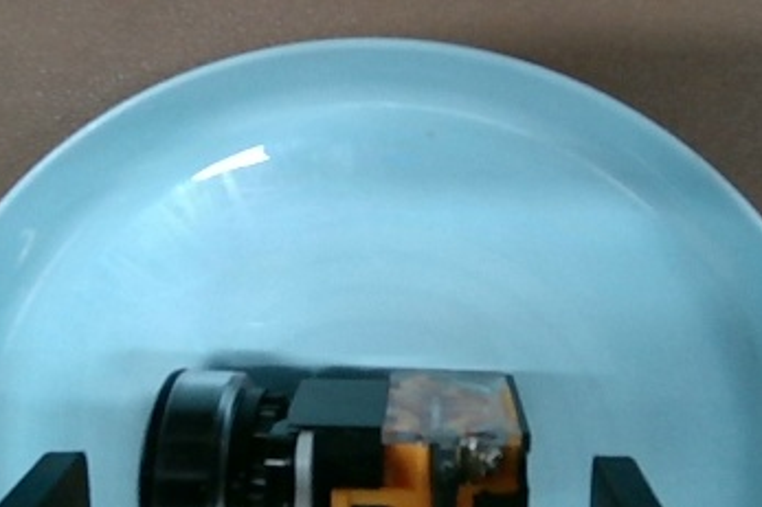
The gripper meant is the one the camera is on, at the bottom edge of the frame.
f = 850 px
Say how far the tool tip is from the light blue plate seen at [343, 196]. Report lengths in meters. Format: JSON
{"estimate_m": 0.059}

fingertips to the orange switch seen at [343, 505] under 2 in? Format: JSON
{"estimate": true}

